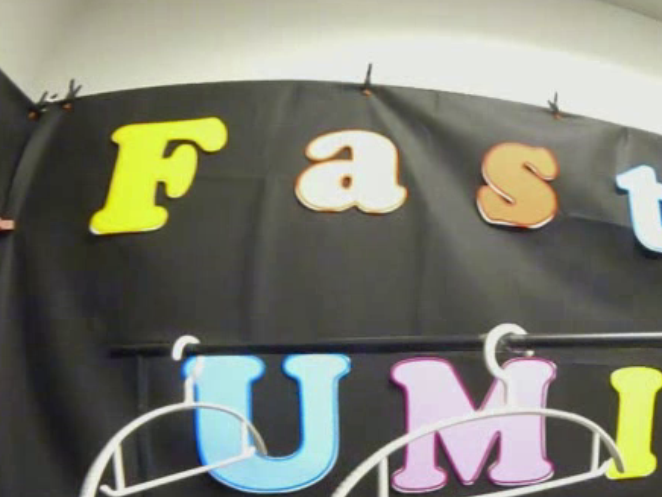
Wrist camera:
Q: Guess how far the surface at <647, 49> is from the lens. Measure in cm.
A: 159.8 cm
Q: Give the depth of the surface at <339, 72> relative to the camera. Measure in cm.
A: 126.2 cm
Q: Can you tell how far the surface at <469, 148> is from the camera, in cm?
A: 112.1 cm
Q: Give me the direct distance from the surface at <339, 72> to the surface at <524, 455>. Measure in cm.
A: 117.6 cm
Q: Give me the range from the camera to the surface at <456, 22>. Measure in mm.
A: 1632 mm
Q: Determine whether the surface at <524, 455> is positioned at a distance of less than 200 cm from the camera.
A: Yes
